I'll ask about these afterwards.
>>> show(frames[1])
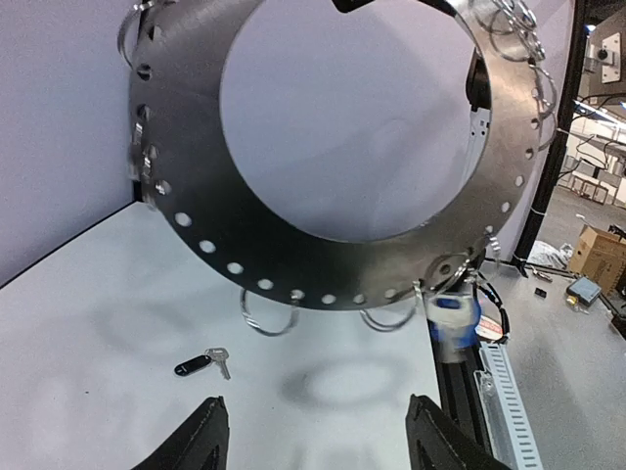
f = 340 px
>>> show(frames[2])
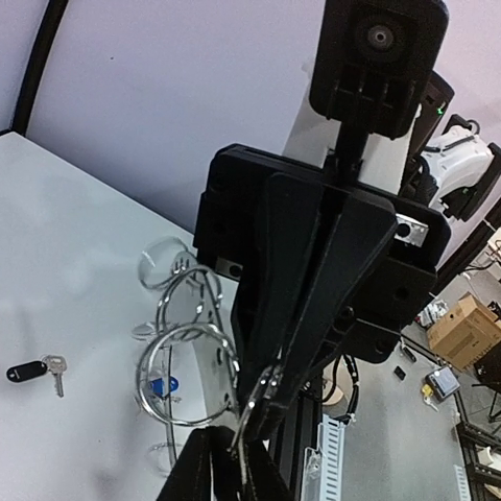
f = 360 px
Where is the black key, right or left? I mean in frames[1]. left
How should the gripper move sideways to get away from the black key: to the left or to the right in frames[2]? right
